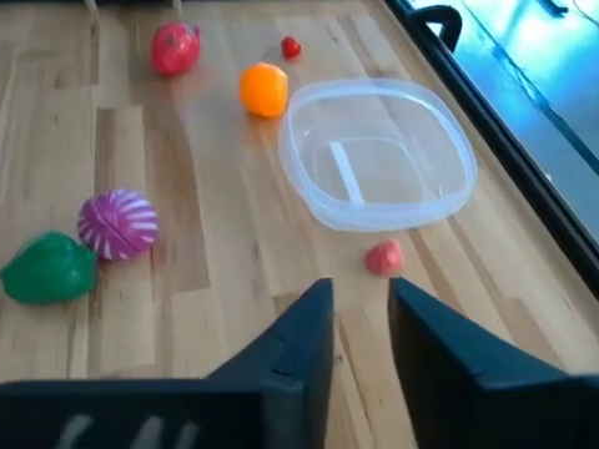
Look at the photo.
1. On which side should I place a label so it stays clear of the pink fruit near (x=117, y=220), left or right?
right
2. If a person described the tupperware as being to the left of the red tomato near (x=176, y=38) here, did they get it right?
no
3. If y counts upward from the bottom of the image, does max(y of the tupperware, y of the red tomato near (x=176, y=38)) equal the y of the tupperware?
no
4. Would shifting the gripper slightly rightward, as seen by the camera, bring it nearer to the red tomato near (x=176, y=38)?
no
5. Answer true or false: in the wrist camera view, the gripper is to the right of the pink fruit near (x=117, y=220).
true
